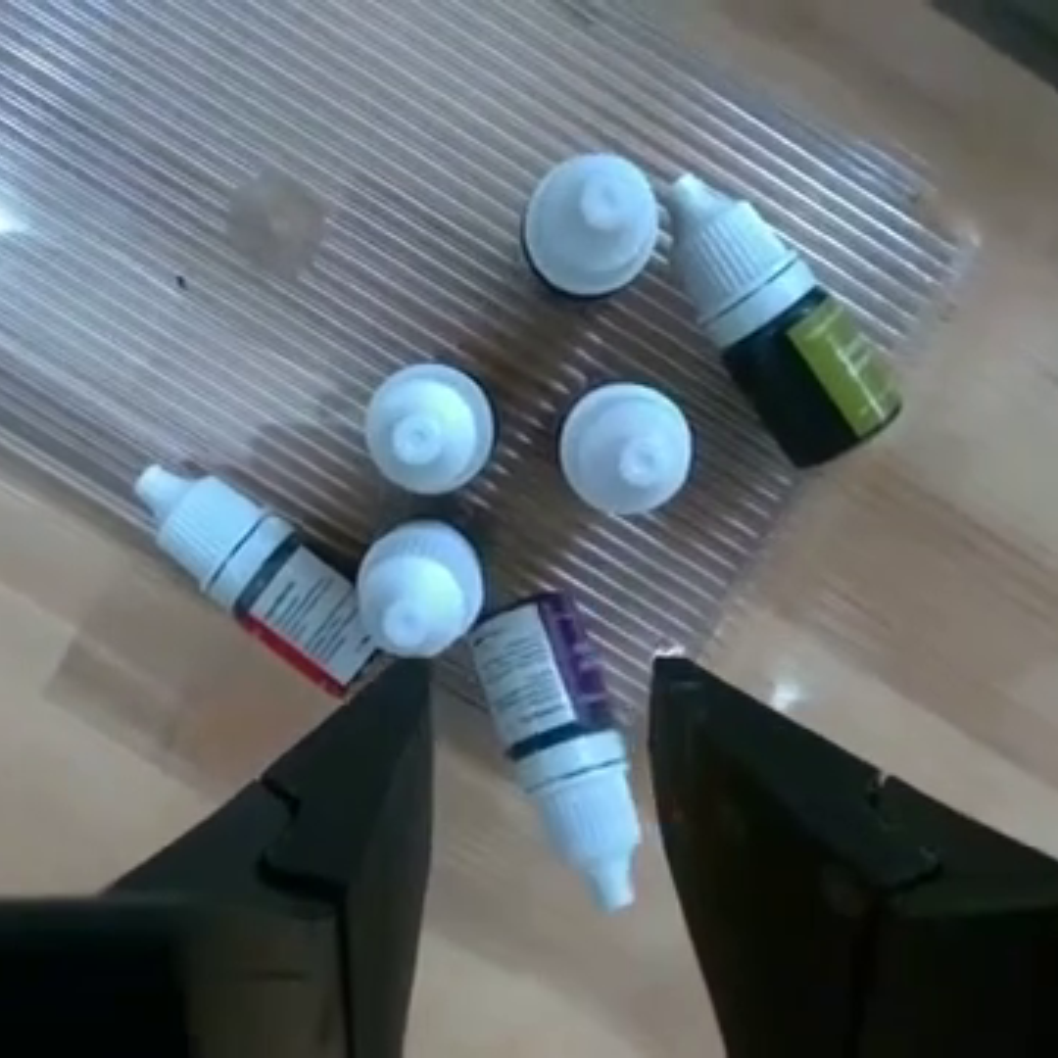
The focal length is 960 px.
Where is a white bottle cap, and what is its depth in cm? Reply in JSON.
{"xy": [592, 221], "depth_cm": 12.3}
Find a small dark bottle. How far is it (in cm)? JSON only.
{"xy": [806, 365], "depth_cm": 14.0}
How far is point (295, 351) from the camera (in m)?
0.165
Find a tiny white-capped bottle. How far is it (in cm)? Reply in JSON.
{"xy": [421, 571], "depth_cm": 13.7}
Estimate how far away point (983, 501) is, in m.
0.162
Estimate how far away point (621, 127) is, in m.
0.155
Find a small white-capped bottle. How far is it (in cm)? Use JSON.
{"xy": [271, 583], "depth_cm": 15.0}
